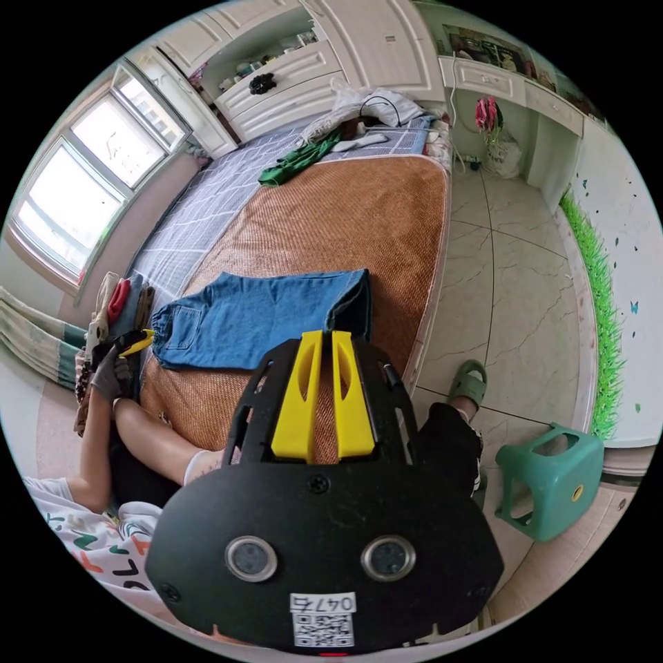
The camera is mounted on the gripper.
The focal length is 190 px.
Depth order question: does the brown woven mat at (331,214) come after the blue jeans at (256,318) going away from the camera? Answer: Yes.
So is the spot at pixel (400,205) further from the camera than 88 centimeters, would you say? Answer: No.
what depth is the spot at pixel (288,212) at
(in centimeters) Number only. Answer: 56.2
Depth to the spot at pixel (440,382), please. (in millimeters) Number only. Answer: 829
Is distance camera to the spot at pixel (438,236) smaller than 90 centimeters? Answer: Yes.
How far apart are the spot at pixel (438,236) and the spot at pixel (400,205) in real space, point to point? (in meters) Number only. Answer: 0.143
